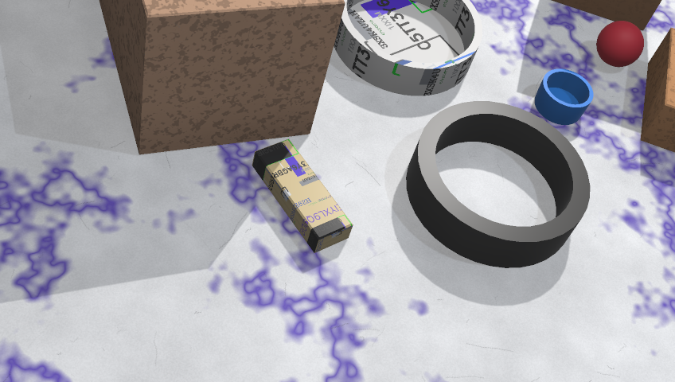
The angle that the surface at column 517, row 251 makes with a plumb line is 0°.
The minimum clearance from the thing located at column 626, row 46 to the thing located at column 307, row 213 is 222 mm.
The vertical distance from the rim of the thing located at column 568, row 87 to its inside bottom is 13 mm.
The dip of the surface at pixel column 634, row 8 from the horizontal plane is 90°.
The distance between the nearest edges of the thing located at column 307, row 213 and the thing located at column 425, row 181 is 42 mm.
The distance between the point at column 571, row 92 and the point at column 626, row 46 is 47 mm.
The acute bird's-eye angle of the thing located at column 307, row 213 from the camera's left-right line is 56°.
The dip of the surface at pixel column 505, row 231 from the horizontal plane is 0°.
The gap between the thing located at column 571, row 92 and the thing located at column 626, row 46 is 35 mm.
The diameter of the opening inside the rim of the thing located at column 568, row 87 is 26 mm.
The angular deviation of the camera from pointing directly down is 39°.
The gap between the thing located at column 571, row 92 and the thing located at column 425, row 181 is 28 mm.
